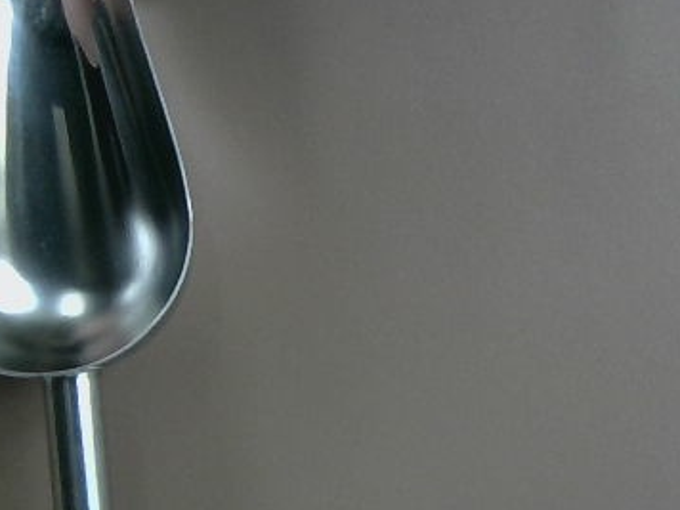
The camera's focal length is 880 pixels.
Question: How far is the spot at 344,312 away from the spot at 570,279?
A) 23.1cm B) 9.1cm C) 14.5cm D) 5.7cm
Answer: B)

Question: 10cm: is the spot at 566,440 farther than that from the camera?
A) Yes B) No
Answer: A)

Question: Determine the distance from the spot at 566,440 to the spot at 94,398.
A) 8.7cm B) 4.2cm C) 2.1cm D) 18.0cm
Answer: D)

